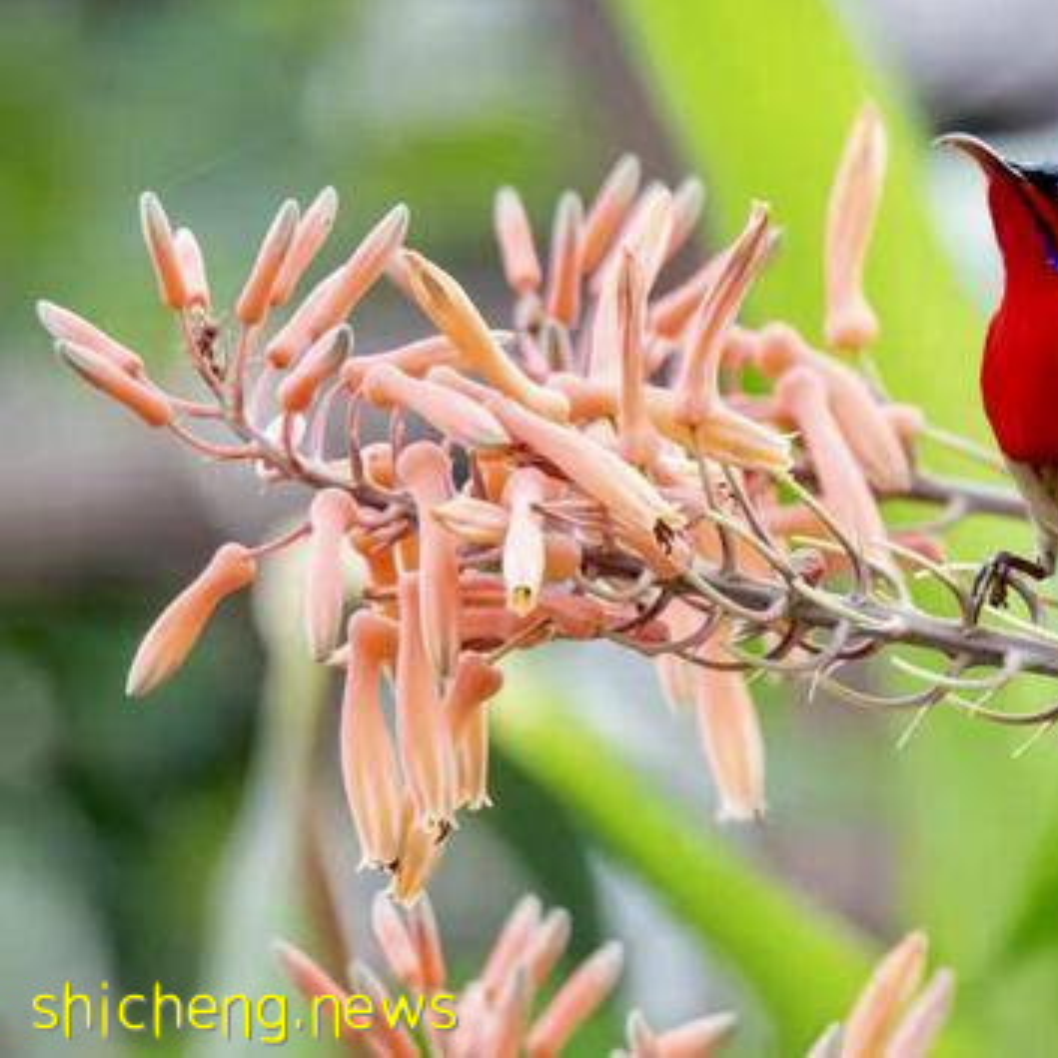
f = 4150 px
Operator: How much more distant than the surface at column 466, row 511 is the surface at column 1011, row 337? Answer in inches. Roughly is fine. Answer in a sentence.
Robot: Along the optical axis, the surface at column 1011, row 337 is offset behind the surface at column 466, row 511 by 4 inches.
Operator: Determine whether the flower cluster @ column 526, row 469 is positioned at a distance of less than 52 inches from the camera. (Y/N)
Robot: Y
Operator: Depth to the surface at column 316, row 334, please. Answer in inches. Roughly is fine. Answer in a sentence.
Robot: From where the picture was taken, the surface at column 316, row 334 is about 23 inches away.
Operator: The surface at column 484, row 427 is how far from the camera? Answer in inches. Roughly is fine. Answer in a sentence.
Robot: The camera is separated from the surface at column 484, row 427 by 23 inches.
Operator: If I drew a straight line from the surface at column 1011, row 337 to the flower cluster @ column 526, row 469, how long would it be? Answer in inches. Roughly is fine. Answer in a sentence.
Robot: Taking depth into account, the surface at column 1011, row 337 and the flower cluster @ column 526, row 469 are 5 inches apart.
